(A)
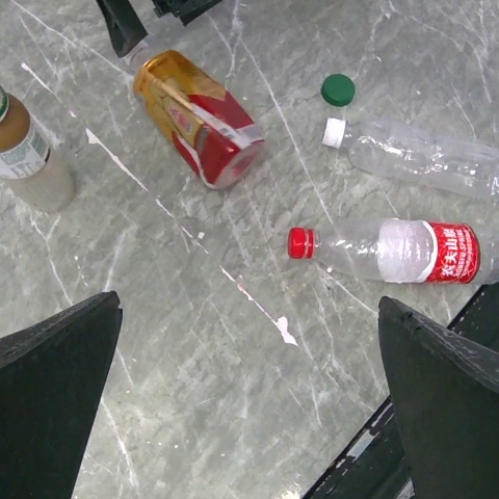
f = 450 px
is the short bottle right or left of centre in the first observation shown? right
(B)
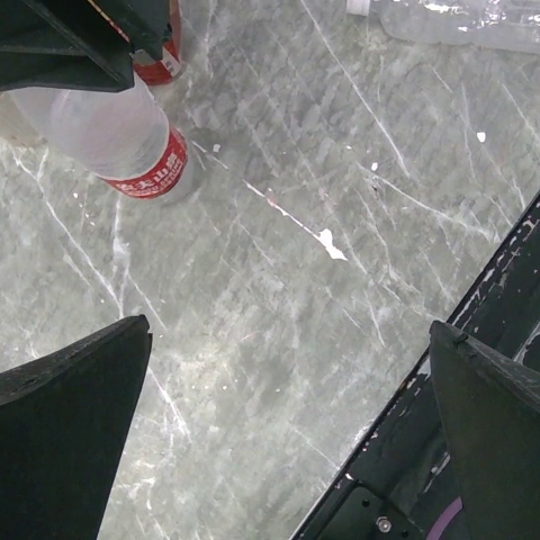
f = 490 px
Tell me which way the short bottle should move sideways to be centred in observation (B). right
